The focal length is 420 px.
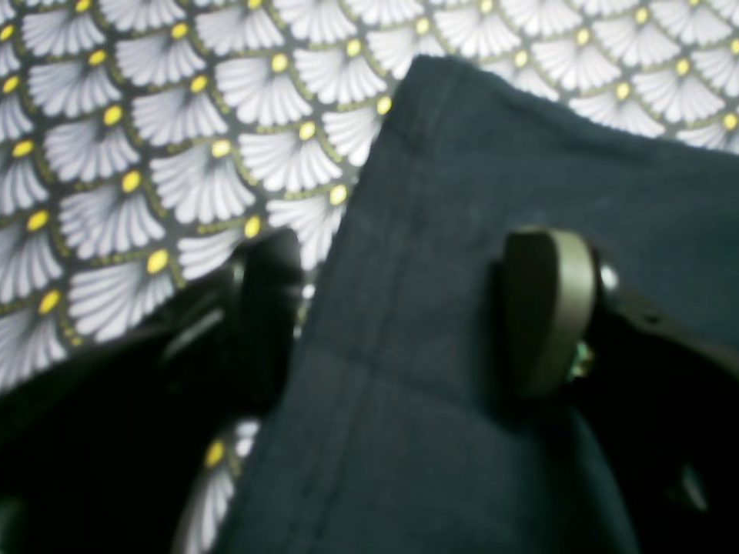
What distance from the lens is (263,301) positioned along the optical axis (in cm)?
8.8

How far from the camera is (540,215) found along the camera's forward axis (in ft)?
0.414

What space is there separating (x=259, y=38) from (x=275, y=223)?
0.074 metres

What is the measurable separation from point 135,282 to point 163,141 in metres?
0.047

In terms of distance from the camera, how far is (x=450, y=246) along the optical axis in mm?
123

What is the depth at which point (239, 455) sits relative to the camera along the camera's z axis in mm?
106

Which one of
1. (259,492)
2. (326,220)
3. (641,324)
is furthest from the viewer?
(326,220)

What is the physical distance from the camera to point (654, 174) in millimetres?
131

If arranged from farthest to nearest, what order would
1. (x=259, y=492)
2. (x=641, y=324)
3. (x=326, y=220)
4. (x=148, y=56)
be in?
1. (x=148, y=56)
2. (x=326, y=220)
3. (x=259, y=492)
4. (x=641, y=324)

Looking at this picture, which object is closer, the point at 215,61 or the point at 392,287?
the point at 392,287

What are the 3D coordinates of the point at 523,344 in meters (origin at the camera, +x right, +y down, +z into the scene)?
(0.034, 0.015, 0.089)

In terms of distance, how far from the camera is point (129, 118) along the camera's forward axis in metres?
0.141

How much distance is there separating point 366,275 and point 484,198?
45mm

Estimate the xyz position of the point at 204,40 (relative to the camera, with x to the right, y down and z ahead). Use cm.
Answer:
(-5.7, -8.3, 15.2)

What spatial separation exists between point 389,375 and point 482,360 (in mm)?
25

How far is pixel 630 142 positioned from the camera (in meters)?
0.135

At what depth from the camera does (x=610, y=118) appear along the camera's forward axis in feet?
0.457

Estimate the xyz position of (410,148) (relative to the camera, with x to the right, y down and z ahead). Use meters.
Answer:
(0.014, -0.042, 0.136)

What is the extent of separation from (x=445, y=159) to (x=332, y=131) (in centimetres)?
3.8

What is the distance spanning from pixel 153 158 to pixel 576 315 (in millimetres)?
128

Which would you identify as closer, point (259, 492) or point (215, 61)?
point (259, 492)

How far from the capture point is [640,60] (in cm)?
14.8
